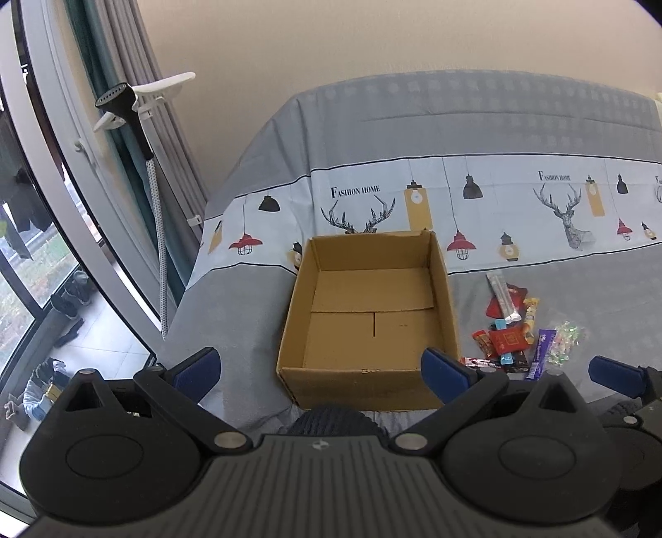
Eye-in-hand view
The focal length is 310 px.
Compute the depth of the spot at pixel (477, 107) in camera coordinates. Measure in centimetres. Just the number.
68.7
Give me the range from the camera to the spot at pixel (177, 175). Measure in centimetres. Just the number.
98.9
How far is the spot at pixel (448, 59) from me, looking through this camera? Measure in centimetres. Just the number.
71.0
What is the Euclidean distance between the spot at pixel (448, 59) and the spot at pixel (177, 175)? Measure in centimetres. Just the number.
99.2
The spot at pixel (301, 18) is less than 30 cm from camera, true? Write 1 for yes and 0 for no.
0
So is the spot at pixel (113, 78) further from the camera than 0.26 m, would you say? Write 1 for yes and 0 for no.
1
